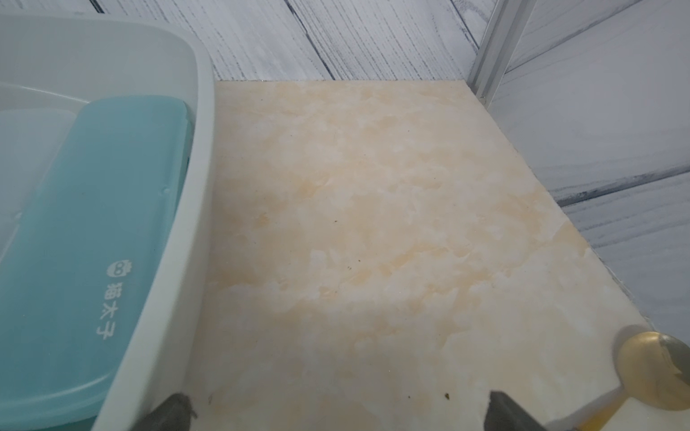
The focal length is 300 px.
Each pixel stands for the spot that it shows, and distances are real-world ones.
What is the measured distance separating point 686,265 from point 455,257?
22.0 centimetres

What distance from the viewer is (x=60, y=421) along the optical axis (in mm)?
108

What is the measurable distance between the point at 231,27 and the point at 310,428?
373 mm

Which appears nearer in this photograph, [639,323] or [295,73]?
[639,323]

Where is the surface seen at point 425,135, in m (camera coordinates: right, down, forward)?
(0.084, -0.077, 0.321)

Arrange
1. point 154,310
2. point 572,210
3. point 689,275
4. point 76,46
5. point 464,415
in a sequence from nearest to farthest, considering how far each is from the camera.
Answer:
point 154,310
point 464,415
point 76,46
point 689,275
point 572,210

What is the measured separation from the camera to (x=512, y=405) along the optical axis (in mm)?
83

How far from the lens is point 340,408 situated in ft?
0.523

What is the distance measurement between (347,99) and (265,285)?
0.777 ft

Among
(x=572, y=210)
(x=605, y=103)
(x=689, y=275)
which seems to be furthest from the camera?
(x=572, y=210)

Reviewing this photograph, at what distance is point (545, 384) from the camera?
0.582ft

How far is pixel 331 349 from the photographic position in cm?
17.7

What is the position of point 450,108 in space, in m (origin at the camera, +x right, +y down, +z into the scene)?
(0.125, -0.117, 0.362)

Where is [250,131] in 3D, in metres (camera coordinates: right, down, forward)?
(-0.094, -0.077, 0.299)

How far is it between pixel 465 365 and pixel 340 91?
0.300 metres

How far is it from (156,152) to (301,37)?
0.240 metres

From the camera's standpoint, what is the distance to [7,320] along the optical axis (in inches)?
4.90

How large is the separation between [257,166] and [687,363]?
31.2cm

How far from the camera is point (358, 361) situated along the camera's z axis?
0.575 feet

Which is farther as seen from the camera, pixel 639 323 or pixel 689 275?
pixel 689 275

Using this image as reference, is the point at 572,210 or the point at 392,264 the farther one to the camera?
the point at 572,210

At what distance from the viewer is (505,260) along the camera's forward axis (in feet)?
0.756

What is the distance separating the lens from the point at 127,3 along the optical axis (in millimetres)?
316
